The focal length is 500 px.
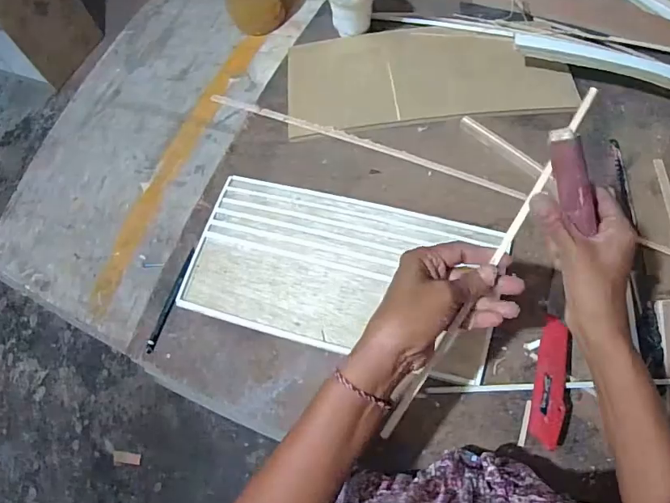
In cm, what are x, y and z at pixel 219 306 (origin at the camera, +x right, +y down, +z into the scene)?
(-12.7, 5.9, 53.5)

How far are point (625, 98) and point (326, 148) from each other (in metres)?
0.416

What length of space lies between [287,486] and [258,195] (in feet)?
1.153

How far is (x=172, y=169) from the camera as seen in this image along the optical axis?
702mm

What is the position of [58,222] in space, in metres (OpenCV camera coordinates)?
(-0.453, -0.056, 0.721)

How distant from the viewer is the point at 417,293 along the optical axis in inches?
12.82

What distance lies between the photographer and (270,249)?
55.1 centimetres

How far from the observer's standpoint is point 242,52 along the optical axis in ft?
2.568

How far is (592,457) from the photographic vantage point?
412 mm

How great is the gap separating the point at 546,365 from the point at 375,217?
24.3 cm

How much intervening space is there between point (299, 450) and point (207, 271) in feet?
0.931

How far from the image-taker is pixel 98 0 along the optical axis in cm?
253.9

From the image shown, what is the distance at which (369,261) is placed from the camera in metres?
0.528

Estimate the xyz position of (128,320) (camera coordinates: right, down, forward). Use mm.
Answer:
(-277, 86, 618)

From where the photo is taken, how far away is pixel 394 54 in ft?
2.049

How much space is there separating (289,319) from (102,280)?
1.052 feet

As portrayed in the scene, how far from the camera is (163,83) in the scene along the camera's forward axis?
78.5 cm
